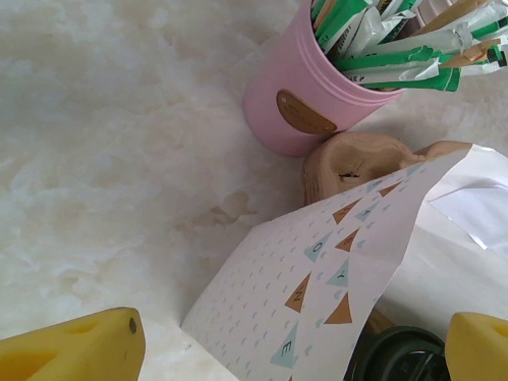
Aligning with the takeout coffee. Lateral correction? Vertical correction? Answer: Roughly 76mm to the right and 165mm down.
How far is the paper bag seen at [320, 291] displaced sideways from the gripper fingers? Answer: 9mm to the right to line up with the paper bag.
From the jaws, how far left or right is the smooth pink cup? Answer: Maybe 3mm to the right.
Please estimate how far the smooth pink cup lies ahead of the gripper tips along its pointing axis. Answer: It's 253mm.
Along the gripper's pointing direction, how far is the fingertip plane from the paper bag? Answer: 42mm in the pointing direction.
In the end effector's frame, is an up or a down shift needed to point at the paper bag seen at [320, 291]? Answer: In gripper coordinates, the vertical direction toward the paper bag seen at [320, 291] is down.
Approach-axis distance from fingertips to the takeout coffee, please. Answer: Something like 119mm.
